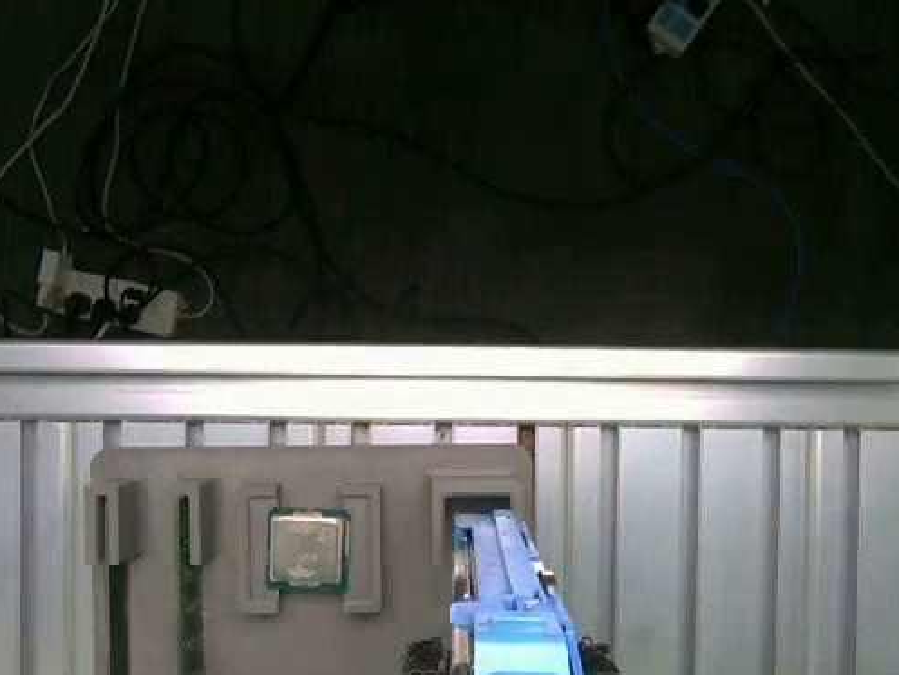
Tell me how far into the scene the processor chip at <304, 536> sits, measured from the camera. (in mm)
Roughly 322 mm.
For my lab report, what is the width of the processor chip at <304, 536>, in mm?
Around 35 mm across.
